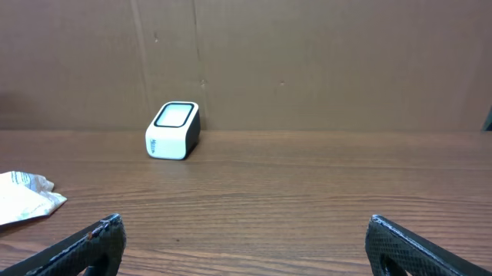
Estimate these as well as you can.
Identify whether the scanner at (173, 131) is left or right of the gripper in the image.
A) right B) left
B

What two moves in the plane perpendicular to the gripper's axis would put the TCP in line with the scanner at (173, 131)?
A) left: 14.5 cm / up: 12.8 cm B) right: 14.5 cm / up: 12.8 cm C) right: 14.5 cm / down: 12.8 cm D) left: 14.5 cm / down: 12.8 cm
D

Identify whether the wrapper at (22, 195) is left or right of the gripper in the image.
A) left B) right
A

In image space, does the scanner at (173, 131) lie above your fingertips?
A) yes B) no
A

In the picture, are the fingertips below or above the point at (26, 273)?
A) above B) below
A

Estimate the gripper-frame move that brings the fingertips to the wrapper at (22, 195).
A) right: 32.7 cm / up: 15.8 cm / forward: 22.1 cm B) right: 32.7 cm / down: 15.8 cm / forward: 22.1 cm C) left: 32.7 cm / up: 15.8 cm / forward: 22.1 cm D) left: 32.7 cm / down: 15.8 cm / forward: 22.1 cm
D

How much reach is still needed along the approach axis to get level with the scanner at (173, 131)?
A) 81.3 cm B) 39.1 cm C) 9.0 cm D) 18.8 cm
B

